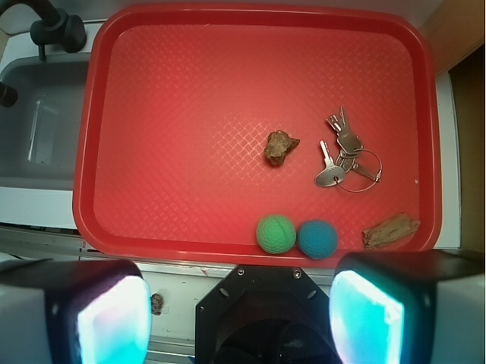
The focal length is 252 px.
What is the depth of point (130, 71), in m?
0.307
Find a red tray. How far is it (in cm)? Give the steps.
Location: (183, 84)
Edges: (81, 125), (438, 144)
Apparent span = sqrt((438 - 81)^2 + (144 - 125)^2) = 358 px
Physical span: about 42.3 cm
Depth = focal length * physical span / apparent span = 252 * 42.3 / 358 = 29.8 cm
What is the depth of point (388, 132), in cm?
29.1
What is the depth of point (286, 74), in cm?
30.3
